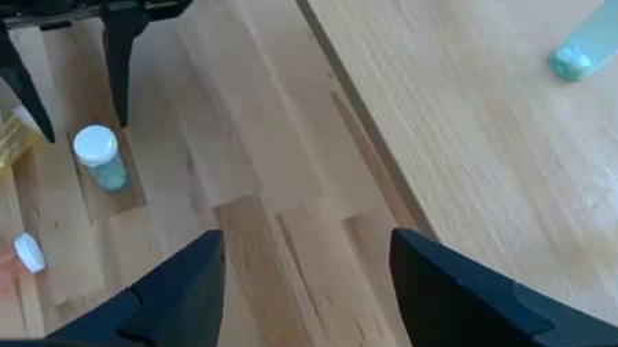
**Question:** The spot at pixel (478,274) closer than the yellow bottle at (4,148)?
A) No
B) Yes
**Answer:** B

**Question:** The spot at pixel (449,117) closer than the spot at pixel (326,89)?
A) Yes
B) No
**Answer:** A

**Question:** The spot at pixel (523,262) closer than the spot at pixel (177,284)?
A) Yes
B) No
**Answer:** B

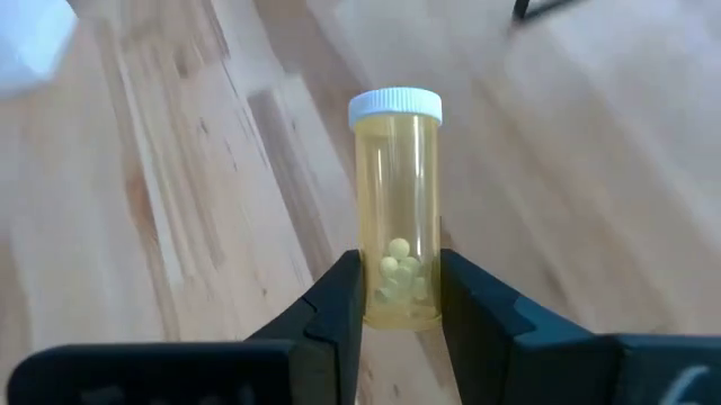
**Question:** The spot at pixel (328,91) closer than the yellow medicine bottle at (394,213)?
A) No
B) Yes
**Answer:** A

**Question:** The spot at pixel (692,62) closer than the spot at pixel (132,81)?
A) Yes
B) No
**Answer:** A

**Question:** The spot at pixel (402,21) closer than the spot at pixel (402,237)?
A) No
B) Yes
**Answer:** A

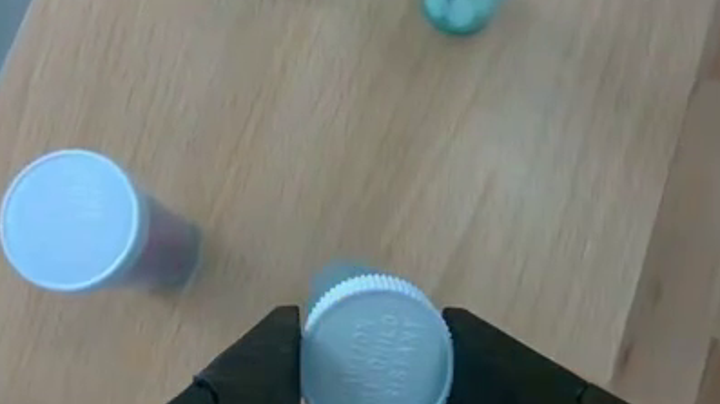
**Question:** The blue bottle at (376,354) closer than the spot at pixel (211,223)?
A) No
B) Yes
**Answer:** B

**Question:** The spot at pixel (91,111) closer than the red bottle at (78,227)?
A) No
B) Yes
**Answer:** A

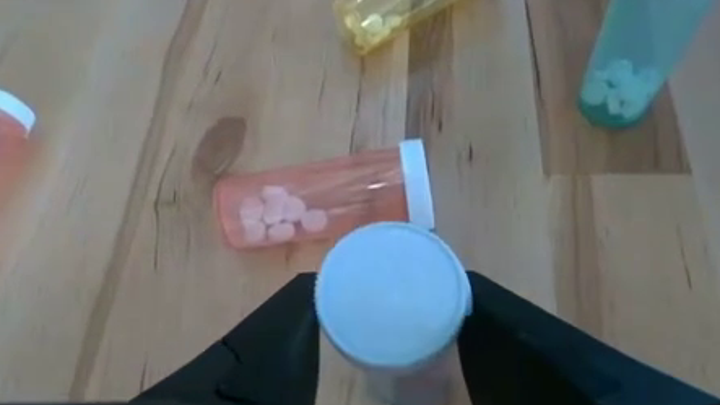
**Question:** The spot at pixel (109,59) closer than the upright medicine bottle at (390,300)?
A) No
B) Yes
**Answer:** A

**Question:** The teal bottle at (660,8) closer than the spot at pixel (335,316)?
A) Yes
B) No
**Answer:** B

